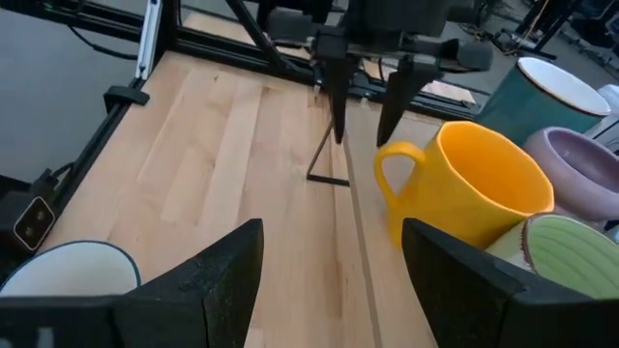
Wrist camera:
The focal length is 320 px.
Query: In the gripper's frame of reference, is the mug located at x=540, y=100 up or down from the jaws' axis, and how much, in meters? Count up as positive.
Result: 0.021
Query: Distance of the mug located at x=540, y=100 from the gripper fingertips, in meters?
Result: 0.281
